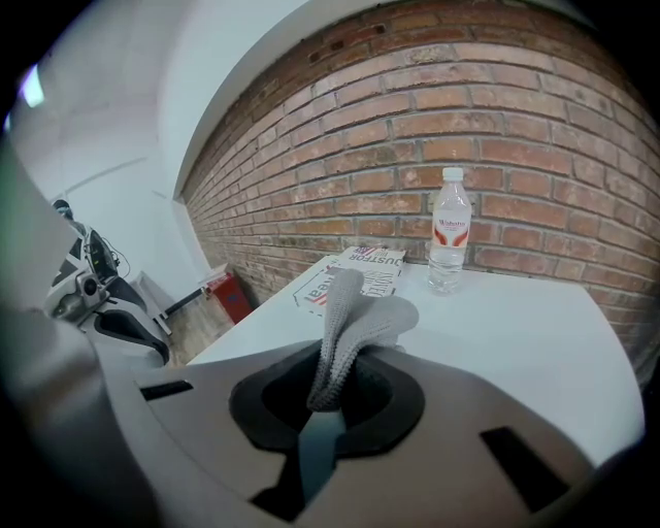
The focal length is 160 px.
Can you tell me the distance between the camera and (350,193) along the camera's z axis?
0.41 m

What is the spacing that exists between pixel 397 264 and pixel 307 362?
1.019 ft

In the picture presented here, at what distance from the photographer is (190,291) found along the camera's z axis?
195.3 cm

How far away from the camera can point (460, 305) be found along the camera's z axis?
236 mm

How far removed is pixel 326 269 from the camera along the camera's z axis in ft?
1.25

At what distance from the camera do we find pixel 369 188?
1.219 ft

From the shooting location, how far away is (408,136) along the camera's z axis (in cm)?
26.5

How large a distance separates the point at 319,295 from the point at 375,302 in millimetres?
195

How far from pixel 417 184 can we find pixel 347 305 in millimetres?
344

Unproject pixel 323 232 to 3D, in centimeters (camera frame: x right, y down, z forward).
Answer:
(-2.5, -10.5, 52.4)

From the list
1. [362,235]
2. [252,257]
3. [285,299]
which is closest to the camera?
[285,299]

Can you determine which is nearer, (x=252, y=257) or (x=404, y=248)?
(x=404, y=248)

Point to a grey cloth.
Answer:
(351, 321)

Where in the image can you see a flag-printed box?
(383,265)

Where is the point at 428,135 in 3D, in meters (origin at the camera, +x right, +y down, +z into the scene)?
(0.208, -0.271, 0.242)

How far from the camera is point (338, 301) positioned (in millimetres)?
111

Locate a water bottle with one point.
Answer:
(451, 242)

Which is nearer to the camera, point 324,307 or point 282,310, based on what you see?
point 324,307

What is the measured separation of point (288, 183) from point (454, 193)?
1.633 feet

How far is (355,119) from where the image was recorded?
30.1cm
